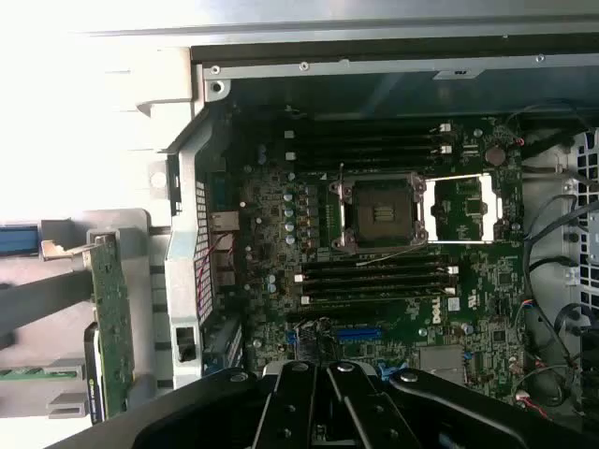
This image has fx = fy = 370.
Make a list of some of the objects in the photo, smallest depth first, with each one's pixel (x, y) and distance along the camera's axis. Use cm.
1. black RAM slot: [315, 300], 34.5 cm
2. black RAM slot: [320, 152], 35.5 cm
3. black RAM slot: [351, 147], 35.6 cm
4. black RAM slot: [370, 158], 35.8 cm
5. CPU socket: [379, 212], 35.9 cm
6. green computer motherboard: [388, 246], 36.1 cm
7. black cable: [561, 317], 36.3 cm
8. black cable: [562, 137], 37.4 cm
9. black cable: [564, 174], 37.8 cm
10. black cable: [564, 261], 38.0 cm

